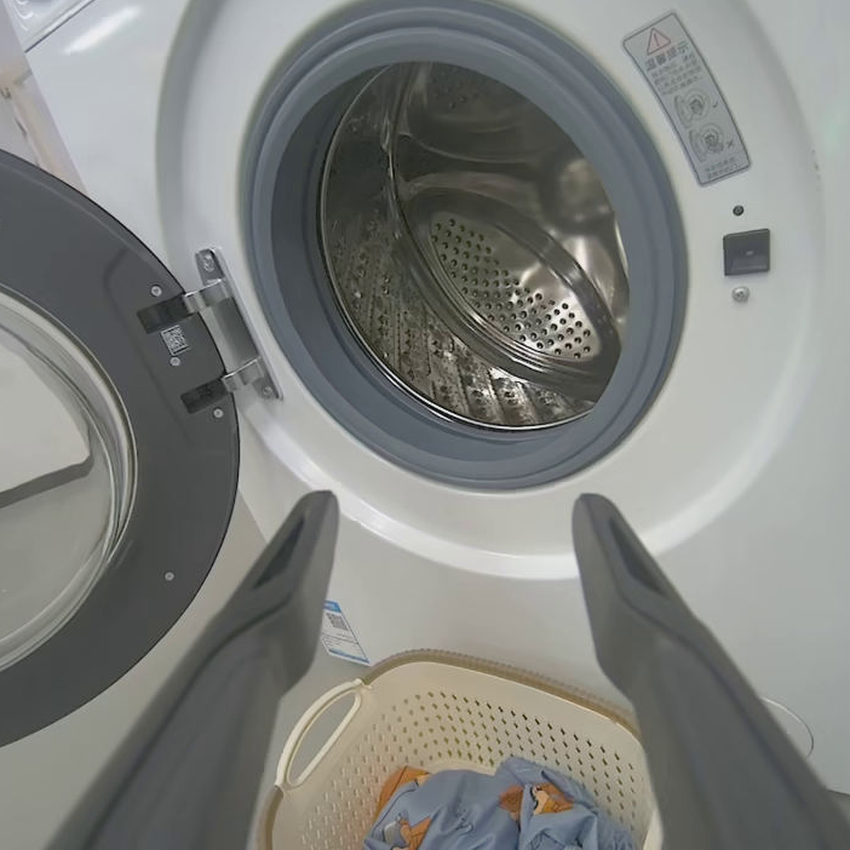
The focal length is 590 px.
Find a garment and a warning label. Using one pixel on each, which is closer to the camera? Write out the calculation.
Garment: pixel (521, 809), depth ~ 45.8 cm
Warning label: pixel (661, 49), depth ~ 26.7 cm
Compare the depths: 26.7 < 45.8
Closer to the camera: warning label
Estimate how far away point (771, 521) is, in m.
0.35
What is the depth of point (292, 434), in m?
0.54
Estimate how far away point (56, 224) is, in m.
0.39
